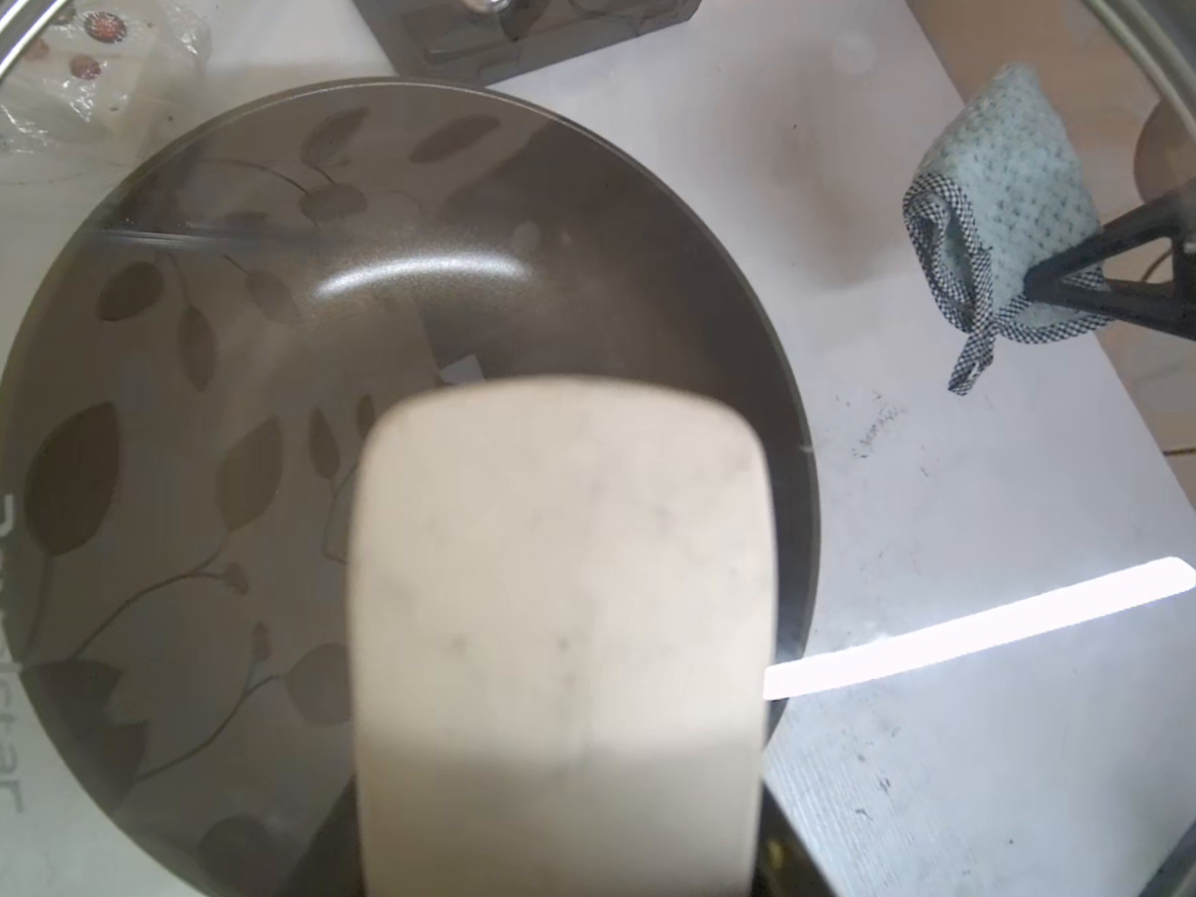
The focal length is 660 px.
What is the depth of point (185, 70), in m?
0.32
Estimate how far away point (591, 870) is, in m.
0.07
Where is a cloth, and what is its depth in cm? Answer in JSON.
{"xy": [1000, 206], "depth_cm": 35.2}
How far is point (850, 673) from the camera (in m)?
0.38
